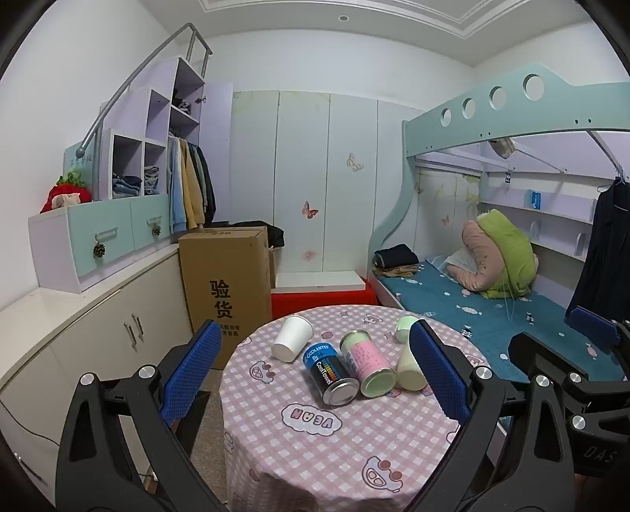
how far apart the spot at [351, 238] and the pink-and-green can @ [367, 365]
roughly 161.4 cm

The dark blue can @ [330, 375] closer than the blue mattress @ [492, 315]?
yes

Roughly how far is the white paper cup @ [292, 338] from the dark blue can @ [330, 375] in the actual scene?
roughly 14.1 cm

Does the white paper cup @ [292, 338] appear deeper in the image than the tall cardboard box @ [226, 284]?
no

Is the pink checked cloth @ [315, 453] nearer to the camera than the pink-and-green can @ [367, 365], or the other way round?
the pink checked cloth

